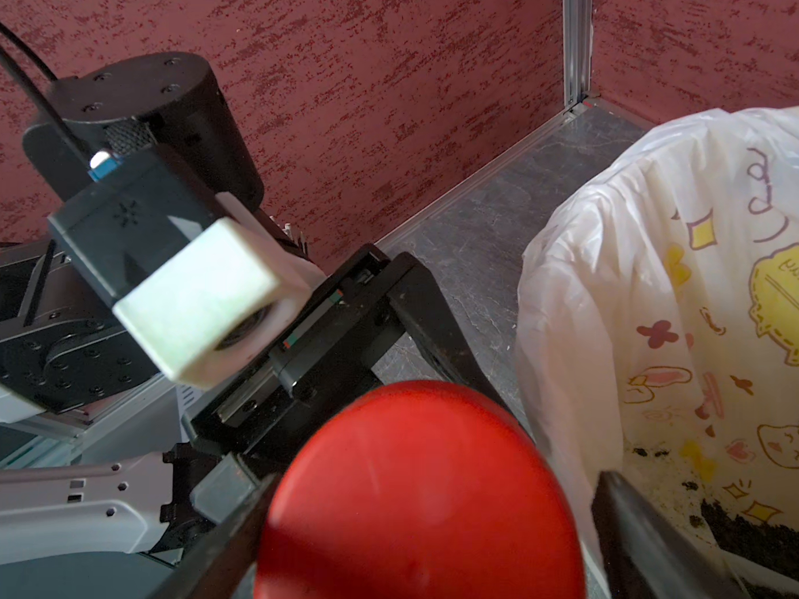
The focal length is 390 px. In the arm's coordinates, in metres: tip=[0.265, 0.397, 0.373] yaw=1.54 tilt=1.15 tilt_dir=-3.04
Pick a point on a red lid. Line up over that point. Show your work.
Red lid: at (419, 533)
Going straight down, the gripper lands at: (440, 500)
Offset right in the picture ≈ 0.002 m
Offset up in the picture ≈ -0.009 m
Picture right, in the arm's axes = (cos(yaw), sin(yaw)) = (cos(1.54), sin(1.54)) = (0.031, 1.000)
Picture up, in the arm's axes = (-sin(yaw), cos(yaw)) = (-1.000, 0.031)
Move = offset right × picture right + offset up × picture up = 0.002 × (0.031, 1.000) + (-0.009) × (-1.000, 0.031) = (0.009, 0.002) m
New position = tip + move = (0.265, 0.397) + (0.009, 0.002) = (0.274, 0.399) m
Length of the move = √(0.009² + 0.002²) = 0.009 m
Already lined up (within 0.02 m)? 0.009 < 0.02, so yes
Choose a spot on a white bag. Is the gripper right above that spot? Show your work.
White bag: at (757, 290)
Going straight down, the gripper lands at: (440, 500)
Offset right in the picture ≈ 0.165 m
Offset up in the picture ≈ 0.128 m
Picture right, in the arm's axes = (cos(yaw), sin(yaw)) = (cos(1.54), sin(1.54)) = (0.031, 1.000)
Picture up, in the arm's axes = (-sin(yaw), cos(yaw)) = (-1.000, 0.031)
Move = offset right × picture right + offset up × picture up = 0.165 × (0.031, 1.000) + 0.128 × (-1.000, 0.031) = (-0.123, 0.169) m
New position = tip + move = (0.265, 0.397) + (-0.123, 0.169) = (0.142, 0.566) m
Length of the move = √((-0.123)² + 0.169²) = 0.209 m
Lined up (within 0.02 m)? 0.209 ≥ 0.02, so no
